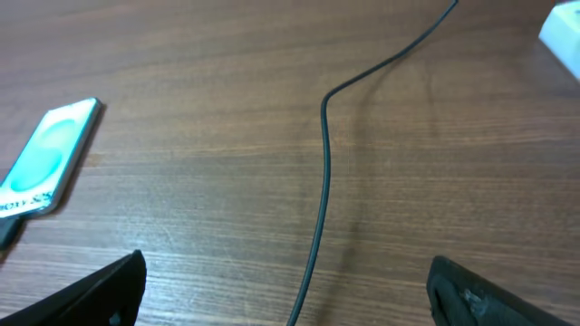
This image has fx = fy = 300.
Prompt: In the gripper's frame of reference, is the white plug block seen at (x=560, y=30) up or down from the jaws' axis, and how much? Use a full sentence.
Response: The up/down move of the end effector in its own frame that lines it up with the white plug block seen at (x=560, y=30) is 7.0 centimeters up.

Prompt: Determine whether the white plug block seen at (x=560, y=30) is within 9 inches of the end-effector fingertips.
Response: No.

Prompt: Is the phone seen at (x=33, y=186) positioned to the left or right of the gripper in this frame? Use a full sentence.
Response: The phone seen at (x=33, y=186) is positioned to the gripper's left.

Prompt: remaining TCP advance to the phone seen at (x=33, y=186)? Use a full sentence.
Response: To be level with the phone seen at (x=33, y=186), the gripper must still advance 14.8 centimeters.

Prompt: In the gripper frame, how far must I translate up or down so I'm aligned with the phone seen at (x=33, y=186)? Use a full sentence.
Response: The gripper's vertical error to the phone seen at (x=33, y=186), expressed in its own frame, is 5.3 centimeters down.

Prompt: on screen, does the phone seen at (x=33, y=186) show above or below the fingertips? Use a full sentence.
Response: In the camera image, the phone seen at (x=33, y=186) is above the fingertips.

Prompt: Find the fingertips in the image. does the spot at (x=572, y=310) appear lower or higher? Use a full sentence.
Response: In the image, the spot at (x=572, y=310) appears lower than the fingertips.

